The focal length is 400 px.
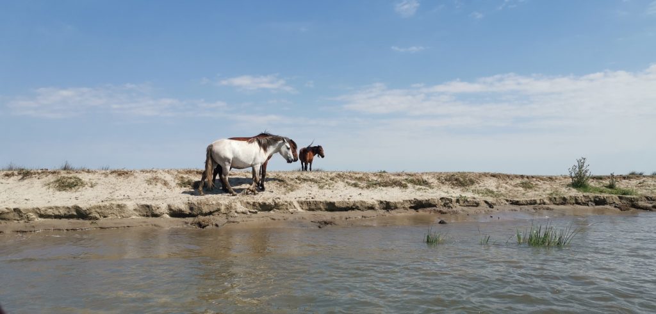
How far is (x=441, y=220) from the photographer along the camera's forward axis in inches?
504

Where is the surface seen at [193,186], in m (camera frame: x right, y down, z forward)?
(-4.84, 1.05, 14.43)

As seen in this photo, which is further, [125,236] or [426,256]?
[125,236]

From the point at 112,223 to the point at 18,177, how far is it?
5.44 metres

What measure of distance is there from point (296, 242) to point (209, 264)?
2.56 metres

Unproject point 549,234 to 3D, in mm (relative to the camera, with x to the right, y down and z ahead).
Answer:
(5549, 1935, 10086)

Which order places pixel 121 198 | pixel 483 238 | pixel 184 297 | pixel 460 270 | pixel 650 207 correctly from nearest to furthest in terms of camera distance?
pixel 184 297 < pixel 460 270 < pixel 483 238 < pixel 121 198 < pixel 650 207

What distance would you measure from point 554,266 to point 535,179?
40.1ft

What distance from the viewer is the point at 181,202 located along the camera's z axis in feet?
40.7

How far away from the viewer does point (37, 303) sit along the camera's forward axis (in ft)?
18.8

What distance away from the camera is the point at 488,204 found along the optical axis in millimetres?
14844

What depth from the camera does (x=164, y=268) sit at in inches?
292

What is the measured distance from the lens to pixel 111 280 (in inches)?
265

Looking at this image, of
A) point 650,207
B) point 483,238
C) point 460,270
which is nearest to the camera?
point 460,270

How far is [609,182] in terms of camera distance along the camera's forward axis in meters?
18.9

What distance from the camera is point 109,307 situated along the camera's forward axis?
18.1 feet

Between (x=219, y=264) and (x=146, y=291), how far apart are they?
67.4 inches

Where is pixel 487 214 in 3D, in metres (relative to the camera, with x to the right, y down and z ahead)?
(5.55, 2.02, 14.02)

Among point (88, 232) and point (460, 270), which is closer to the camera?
point (460, 270)

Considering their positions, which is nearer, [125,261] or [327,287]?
[327,287]

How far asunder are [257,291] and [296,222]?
20.5 ft

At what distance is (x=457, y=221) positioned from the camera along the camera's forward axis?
13250 mm

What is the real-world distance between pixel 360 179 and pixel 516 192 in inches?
256
